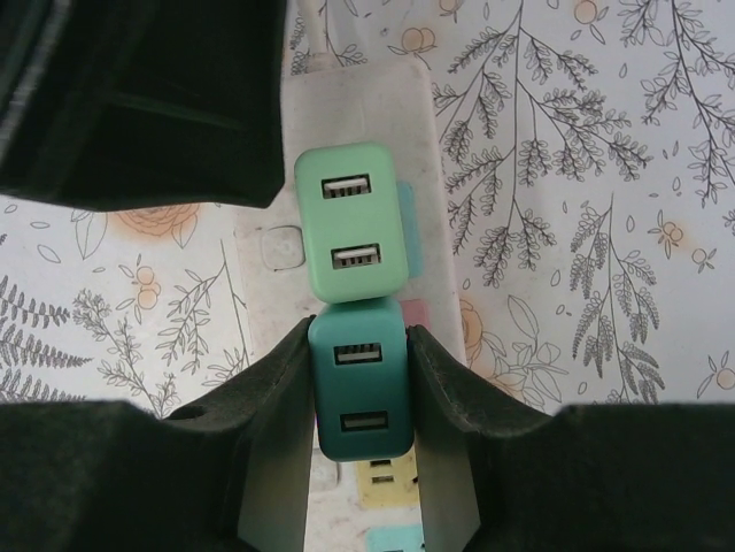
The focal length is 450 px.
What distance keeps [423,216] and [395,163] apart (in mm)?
21

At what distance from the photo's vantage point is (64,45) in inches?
2.57

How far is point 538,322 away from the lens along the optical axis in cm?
18.9

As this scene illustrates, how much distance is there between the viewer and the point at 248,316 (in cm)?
16.7

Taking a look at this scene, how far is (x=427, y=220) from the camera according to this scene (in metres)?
0.160

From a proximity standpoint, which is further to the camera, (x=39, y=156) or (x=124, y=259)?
(x=124, y=259)

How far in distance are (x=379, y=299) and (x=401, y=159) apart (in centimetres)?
5.7

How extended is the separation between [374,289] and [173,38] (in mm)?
70

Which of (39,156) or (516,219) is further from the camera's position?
(516,219)

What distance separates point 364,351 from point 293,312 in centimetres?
5.3

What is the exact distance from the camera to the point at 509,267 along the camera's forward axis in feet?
0.619

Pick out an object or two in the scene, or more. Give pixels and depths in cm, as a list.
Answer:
- dark teal plug [358, 392]: 11.9 cm
- white power strip [357, 97]: 15.8 cm
- light green plug [350, 224]: 11.5 cm

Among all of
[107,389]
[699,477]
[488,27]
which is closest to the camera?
[699,477]

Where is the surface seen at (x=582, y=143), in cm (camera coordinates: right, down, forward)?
(8.7, -5.3, 18.3)

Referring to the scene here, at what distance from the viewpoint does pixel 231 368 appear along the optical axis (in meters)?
0.200

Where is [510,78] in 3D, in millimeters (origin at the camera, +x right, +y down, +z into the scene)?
(58, -80, 184)

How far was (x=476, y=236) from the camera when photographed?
18.9cm

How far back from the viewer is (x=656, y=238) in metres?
0.184
